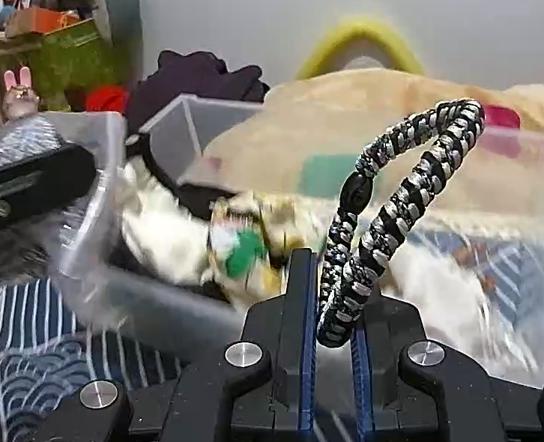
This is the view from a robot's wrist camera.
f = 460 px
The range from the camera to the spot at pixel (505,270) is 25 cm.
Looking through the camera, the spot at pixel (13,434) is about 22 cm away.
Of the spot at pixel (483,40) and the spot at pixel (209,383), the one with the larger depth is the spot at pixel (483,40).
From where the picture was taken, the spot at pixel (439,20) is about 133 cm away.
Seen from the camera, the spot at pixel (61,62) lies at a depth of 143 cm.
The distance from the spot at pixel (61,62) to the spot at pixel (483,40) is 144 cm.
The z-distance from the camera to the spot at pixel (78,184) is 15 cm.
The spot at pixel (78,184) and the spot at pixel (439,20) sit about 147 cm from each other.
